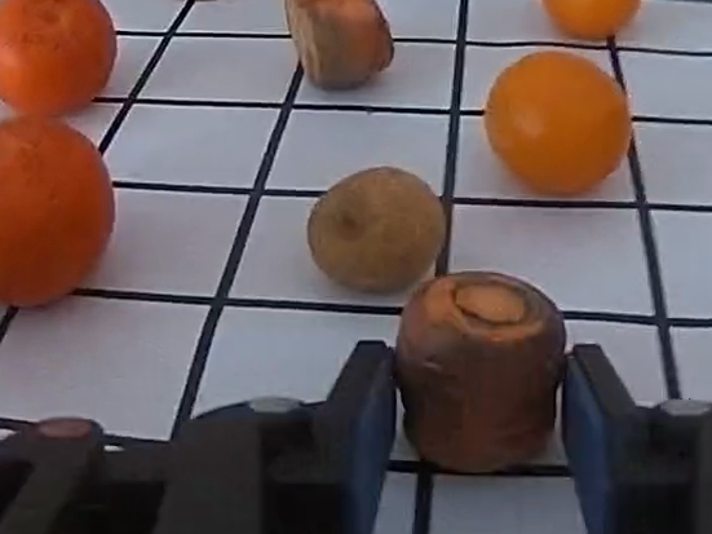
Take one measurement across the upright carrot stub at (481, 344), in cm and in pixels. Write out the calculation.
True span ≈ 3.2 cm
Edge pixels: (476, 474), (485, 272)
Span in the image = √((485 - 476)² + (474 - 272)²) = 202 px
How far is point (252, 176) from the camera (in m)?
0.241
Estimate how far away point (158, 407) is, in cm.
17.7
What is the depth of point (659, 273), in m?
0.216
